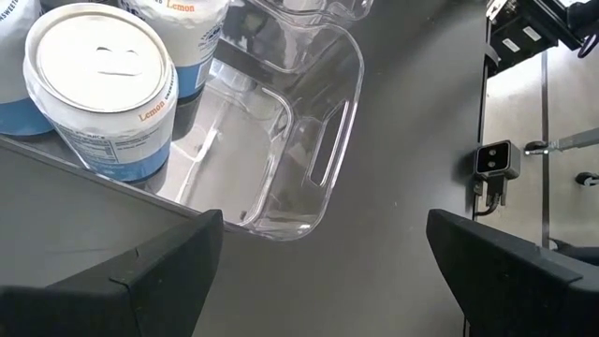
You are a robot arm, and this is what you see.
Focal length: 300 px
Q: Is the spot at x=452, y=51 nearer the camera than the spot at x=271, y=177, or is it the reverse?
A: the spot at x=271, y=177
Q: Is the spot at x=57, y=162 nearer the camera than the spot at x=478, y=134, or is it the reverse?
A: the spot at x=57, y=162
Q: Is the spot at x=577, y=202 nearer the camera than the spot at x=283, y=288, or is it the reverse?
A: the spot at x=283, y=288
